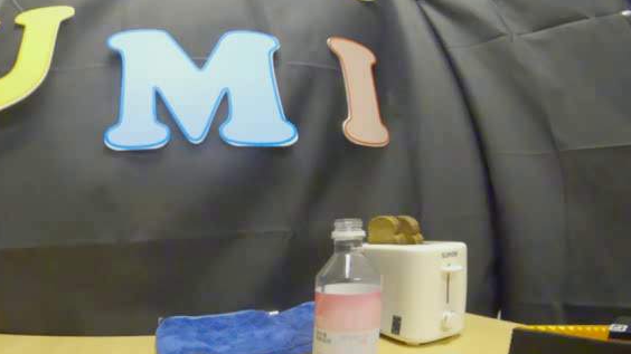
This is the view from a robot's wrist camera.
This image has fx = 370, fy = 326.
(1) The spot at pixel column 316, row 83 — depth in meters? Tell me briefly.
Solution: Estimated at 0.819 m.
(2) Okay, the spot at pixel column 323, row 316 versus the spot at pixel column 332, row 199: which one's closer to the camera? Tell me briefly.
Solution: Closer: the spot at pixel column 323, row 316
(3) Give the 3D distance separating the spot at pixel column 309, row 316 and the spot at pixel column 316, row 83. [meters] Tell me briefly.
Solution: About 0.569 m apart.
(4) Give the depth of the spot at pixel column 77, row 97 relative to the camera. [meters] Tell me briefly.
Solution: Looks like 0.572 m.
(5) Is the spot at pixel column 309, row 316 less than 1 m from the camera? Yes or no?
Solution: Yes.
(6) How far are the spot at pixel column 323, row 316 and the spot at pixel column 88, row 136 from each other in meters? Tell me briefly.
Solution: roughly 0.550 m
(7) Depth to the spot at pixel column 88, row 136, please. [meters] Tell me briefly.
Solution: About 0.560 m.
